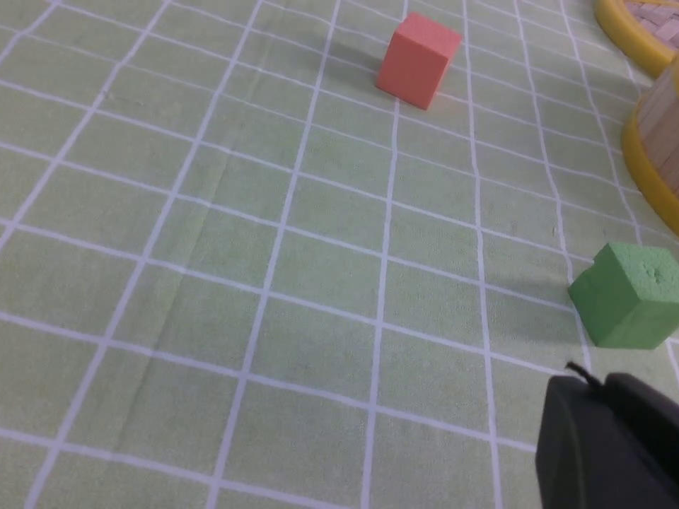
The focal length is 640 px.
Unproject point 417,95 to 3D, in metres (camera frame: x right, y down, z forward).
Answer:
(0.046, -0.094, 0.379)

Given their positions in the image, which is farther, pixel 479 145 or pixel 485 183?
pixel 479 145

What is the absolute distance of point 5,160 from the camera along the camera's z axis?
0.26 metres

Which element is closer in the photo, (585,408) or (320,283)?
(585,408)

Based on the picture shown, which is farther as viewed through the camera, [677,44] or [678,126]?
[677,44]

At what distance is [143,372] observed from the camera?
0.701 ft

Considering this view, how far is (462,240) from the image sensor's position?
310mm

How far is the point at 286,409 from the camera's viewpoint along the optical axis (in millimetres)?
219

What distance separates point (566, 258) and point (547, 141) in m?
0.11

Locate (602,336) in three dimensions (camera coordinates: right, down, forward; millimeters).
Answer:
(117, 37, 283)

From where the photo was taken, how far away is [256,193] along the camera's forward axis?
289mm

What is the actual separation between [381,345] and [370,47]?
0.779ft

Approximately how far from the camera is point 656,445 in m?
0.09

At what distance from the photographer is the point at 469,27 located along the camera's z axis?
48.4 cm

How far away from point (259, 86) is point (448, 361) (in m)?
0.18

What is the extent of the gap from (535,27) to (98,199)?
0.40 metres

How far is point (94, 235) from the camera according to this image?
247 millimetres

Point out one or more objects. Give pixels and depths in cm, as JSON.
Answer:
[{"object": "green cube", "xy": [634, 296], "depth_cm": 26.8}]
